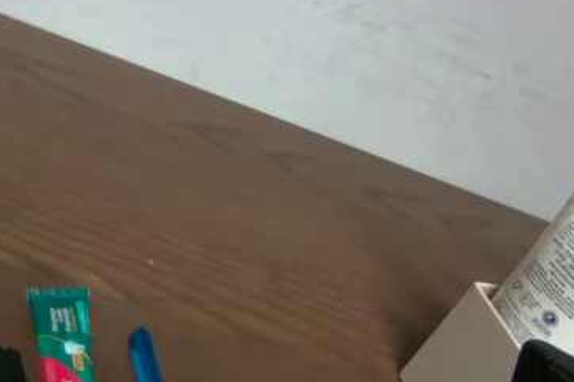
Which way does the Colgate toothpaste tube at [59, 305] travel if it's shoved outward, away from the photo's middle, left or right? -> Left.
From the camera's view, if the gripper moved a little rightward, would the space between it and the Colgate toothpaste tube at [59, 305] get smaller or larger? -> Larger.
